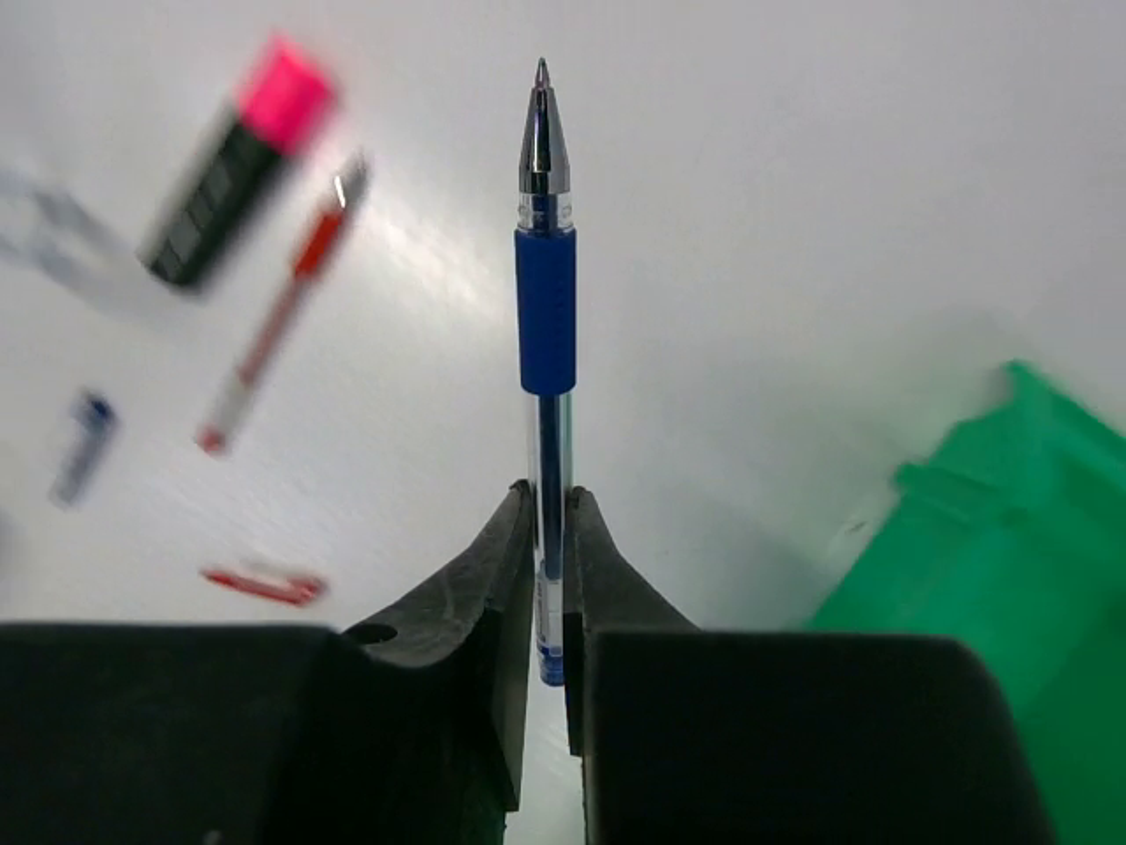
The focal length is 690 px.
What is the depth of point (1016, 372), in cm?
27.4
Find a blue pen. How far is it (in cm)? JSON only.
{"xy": [546, 233], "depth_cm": 11.4}
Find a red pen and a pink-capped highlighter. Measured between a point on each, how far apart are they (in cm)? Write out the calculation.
Red pen: at (224, 418), depth ~ 30.6 cm
Pink-capped highlighter: at (287, 95), depth ~ 28.2 cm
Offset in the image plane ~ 13.8 cm
Depth offset = 30.6 - 28.2 = 2.4 cm
Straight-line distance = sqrt(offset in the image plane**2 + depth offset**2) = sqrt(13.8**2 + 2.4**2) = 14.0 cm
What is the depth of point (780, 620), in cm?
30.6
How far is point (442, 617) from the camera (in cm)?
8.1
